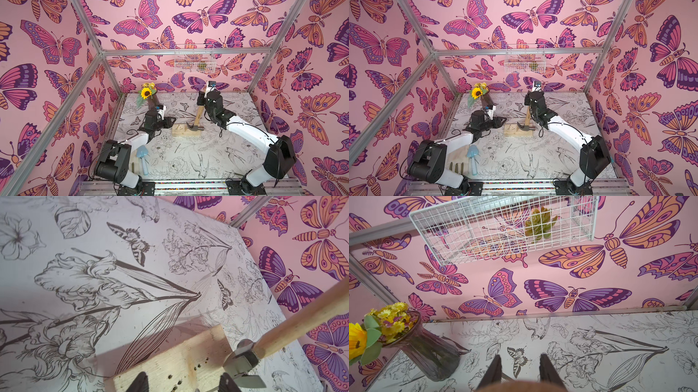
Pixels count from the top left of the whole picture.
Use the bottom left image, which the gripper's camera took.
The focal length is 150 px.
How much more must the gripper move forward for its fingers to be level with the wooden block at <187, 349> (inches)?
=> Estimated 4.0 inches.
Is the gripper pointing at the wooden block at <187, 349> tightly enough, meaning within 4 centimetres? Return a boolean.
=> false
